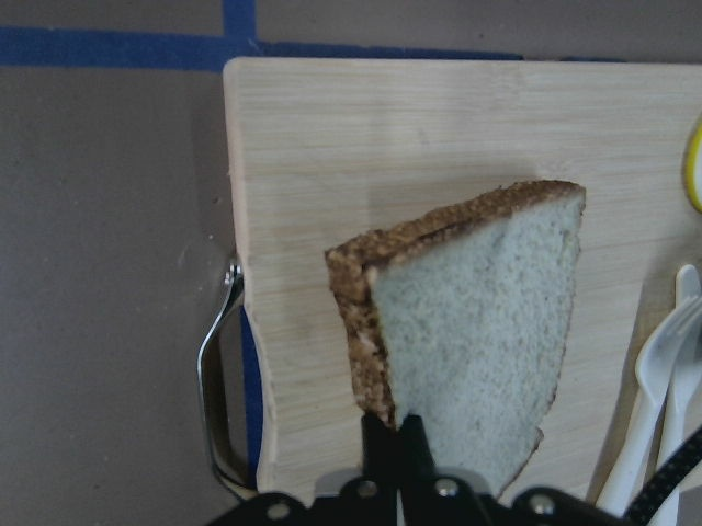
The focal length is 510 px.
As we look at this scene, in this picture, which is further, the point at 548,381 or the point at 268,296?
the point at 548,381

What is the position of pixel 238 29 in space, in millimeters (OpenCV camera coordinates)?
(-35, -72, 156)

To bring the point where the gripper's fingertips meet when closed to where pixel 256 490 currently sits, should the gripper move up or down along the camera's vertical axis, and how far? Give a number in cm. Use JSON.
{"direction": "down", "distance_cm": 3.6}

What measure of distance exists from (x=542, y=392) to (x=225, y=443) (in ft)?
0.43

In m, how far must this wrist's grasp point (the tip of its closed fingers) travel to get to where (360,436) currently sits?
0.04

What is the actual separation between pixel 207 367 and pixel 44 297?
0.06m

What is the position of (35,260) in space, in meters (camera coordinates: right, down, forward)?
(-0.098, -0.001, 0.157)

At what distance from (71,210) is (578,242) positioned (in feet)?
0.58

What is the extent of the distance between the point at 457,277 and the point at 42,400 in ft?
0.47

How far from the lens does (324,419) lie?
0.634ft

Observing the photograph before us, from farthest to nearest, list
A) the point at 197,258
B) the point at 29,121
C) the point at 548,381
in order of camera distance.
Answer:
the point at 548,381
the point at 197,258
the point at 29,121

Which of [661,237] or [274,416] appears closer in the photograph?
[274,416]

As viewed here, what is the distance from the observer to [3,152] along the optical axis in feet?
0.48

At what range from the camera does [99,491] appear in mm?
189

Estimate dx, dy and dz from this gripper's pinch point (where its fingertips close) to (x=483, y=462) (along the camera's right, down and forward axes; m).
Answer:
(0.038, 0.019, 0.036)

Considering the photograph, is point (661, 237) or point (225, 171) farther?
point (661, 237)

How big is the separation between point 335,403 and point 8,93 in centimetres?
14.4

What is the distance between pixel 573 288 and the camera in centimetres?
20.4

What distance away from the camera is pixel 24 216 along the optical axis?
153 millimetres

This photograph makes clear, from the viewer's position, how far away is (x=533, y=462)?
25.2cm

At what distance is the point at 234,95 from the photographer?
5.95 inches

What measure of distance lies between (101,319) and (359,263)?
3.70 inches

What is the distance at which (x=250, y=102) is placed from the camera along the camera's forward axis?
0.498 feet

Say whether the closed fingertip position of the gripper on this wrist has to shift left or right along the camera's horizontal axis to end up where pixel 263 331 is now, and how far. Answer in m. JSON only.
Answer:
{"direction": "left", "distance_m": 0.042}

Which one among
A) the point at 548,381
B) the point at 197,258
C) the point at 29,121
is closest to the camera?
the point at 29,121

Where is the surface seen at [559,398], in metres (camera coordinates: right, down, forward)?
(0.099, 0.065, 0.245)

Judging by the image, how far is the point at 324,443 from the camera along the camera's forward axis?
19.7 cm
